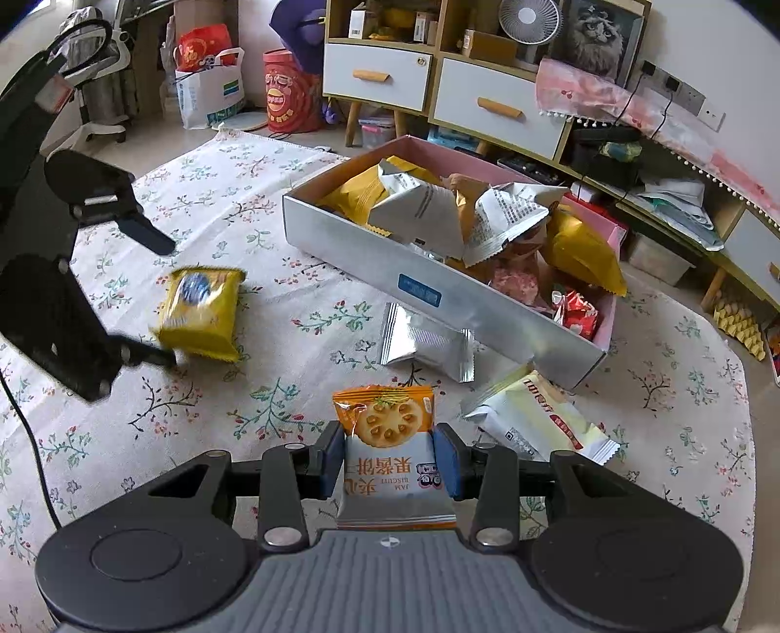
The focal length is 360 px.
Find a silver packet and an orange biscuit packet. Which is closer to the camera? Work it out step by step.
Silver packet: pixel (410, 335), depth ~ 21.9 cm
Orange biscuit packet: pixel (394, 489), depth ~ 13.1 cm
Depths: 13.1 < 21.9
Closer: orange biscuit packet
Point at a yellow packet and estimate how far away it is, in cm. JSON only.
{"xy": [199, 308], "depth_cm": 20.8}
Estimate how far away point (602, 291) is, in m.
0.251
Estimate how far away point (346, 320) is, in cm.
24.3
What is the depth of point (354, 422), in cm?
14.9
